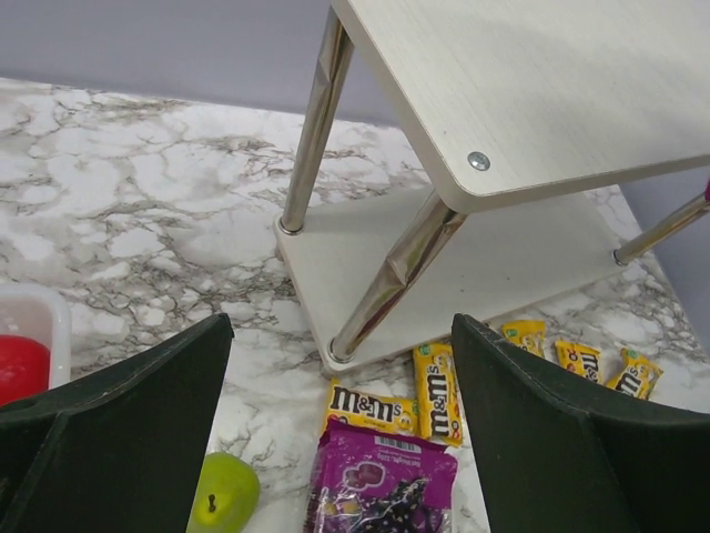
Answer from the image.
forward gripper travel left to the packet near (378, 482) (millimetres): 24
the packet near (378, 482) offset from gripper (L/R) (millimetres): right: 25
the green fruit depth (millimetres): 348
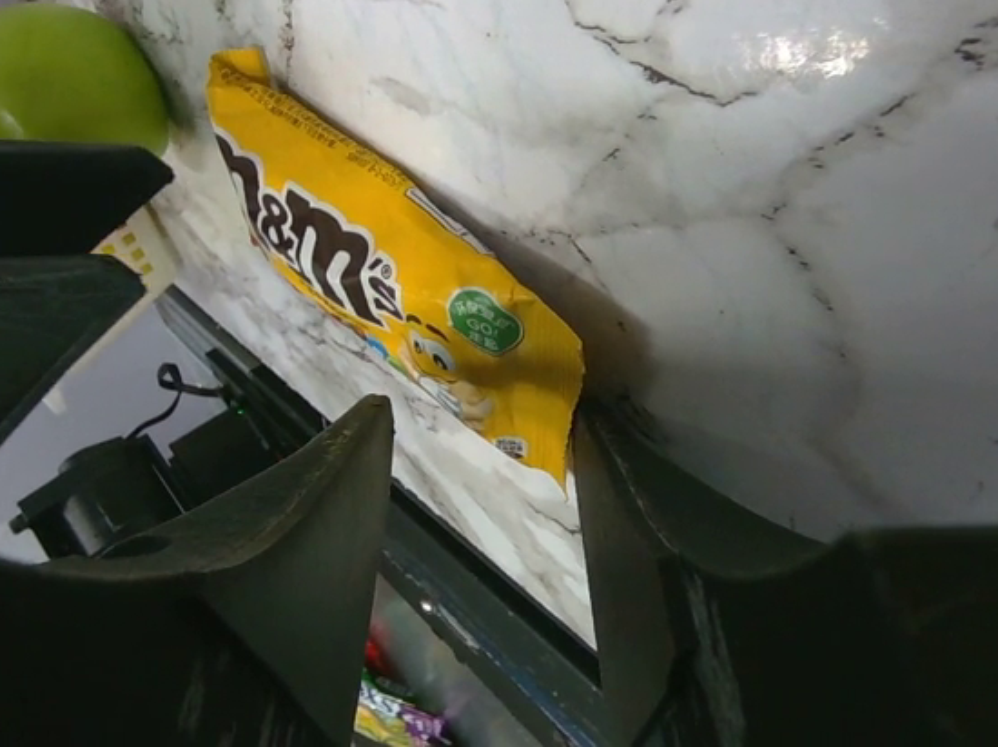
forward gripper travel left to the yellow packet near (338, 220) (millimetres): 36
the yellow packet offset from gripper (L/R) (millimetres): left: 32
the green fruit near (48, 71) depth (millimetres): 245
